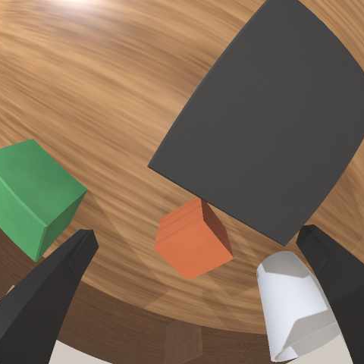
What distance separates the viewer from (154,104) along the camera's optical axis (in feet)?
0.42

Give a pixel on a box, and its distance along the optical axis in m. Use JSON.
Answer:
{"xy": [271, 122], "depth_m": 0.056}

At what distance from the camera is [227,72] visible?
5.1 centimetres

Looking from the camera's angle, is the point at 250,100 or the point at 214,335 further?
the point at 214,335

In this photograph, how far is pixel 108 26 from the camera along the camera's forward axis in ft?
0.34

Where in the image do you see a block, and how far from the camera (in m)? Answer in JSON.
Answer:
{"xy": [193, 239], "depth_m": 0.117}

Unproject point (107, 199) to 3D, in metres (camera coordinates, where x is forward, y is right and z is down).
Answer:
(0.154, -0.064, 0.014)

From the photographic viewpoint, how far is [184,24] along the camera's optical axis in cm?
10.4

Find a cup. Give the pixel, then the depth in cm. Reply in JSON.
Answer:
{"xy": [293, 307], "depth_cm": 10.3}

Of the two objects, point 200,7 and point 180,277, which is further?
point 180,277

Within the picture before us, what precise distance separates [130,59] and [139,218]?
128 millimetres

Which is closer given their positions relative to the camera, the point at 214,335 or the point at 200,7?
the point at 200,7

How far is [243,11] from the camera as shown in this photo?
0.10 meters

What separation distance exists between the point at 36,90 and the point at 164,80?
0.12 metres

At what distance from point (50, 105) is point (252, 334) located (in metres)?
2.67

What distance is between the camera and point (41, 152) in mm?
134

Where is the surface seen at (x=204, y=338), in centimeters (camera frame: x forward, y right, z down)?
(170.2, 22.3, 184.5)

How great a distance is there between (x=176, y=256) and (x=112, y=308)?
6.494 feet

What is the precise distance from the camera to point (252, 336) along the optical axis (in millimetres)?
1708

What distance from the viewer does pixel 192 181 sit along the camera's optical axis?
0.210 feet
